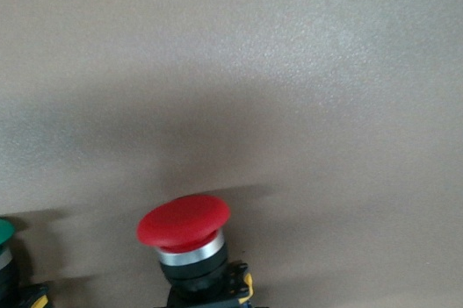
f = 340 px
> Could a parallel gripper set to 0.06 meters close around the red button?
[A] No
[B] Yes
B
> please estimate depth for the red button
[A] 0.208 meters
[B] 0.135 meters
B
